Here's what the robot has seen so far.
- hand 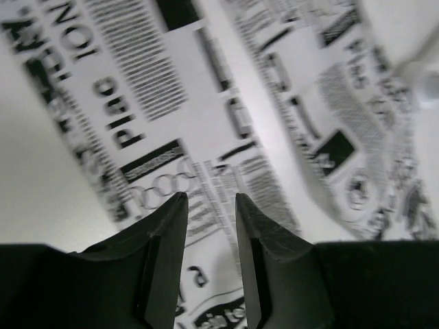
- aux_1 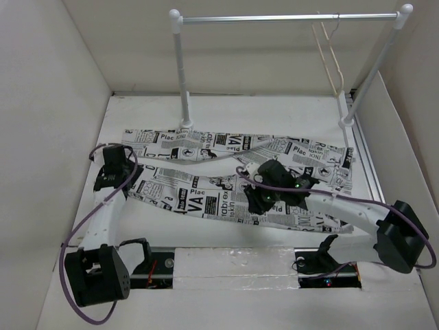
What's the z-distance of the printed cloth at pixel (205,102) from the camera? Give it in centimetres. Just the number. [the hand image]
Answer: 22.7
